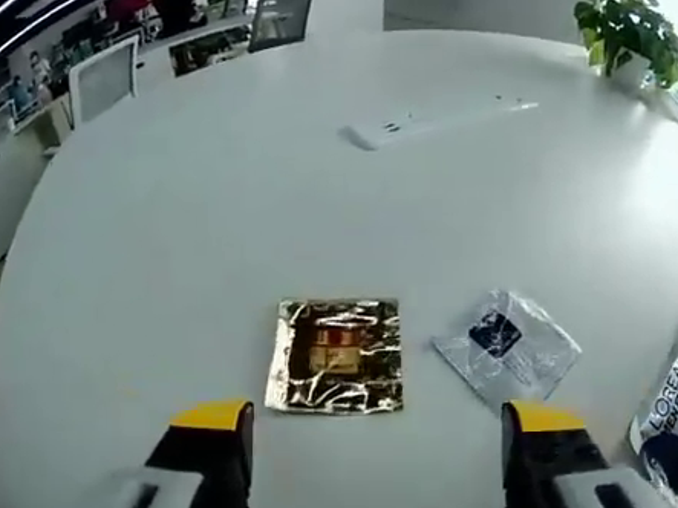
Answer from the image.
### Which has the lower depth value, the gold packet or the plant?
the gold packet

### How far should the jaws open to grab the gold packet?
62 millimetres

